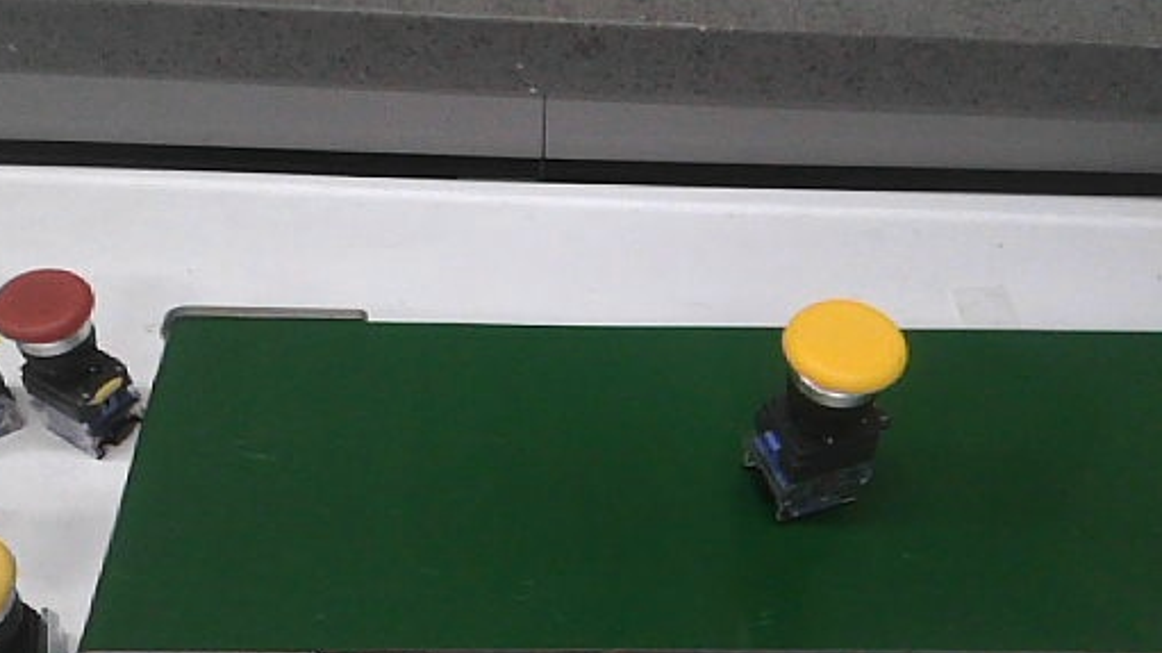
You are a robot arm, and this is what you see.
Q: In a horizontally flipped print of this photo, which half, left or right, should you tell a friend to check for the red button at (46, 306)?
A: right
Q: If the photo is flipped horizontally, on which side of the yellow button at (840, 344) would the red button at (46, 306) appear: left or right?
A: right
